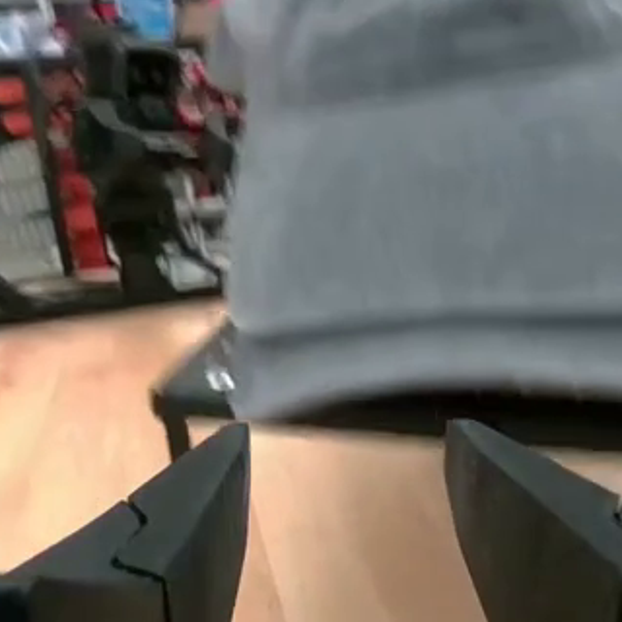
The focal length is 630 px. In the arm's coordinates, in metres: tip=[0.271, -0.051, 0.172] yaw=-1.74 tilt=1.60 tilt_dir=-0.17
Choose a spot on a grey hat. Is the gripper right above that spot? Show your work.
Grey hat: at (496, 179)
Spot straight below the gripper: below the image
Gap right in the image: about 0.047 m
Gap up in the image: about 0.067 m
Image right, in the arm's axes = (cos(yaw), sin(yaw)) = (cos(-1.74), sin(-1.74)) = (-0.168, -0.986)
Image up, in the arm's axes = (-sin(yaw), cos(yaw)) = (0.986, -0.168)
Move = gap right * image right + gap up * image up = 0.047 * (-0.168, -0.986) + 0.067 * (0.986, -0.168) = (0.058, -0.058) m
New position = tip + move = (0.271, -0.051) + (0.058, -0.058) = (0.329, -0.109) m
Length of the move = sqrt(0.058^2 + (-0.058)^2) = 0.082 m
Lined up (within 0.02 m)? 0.082 >= 0.02, so no
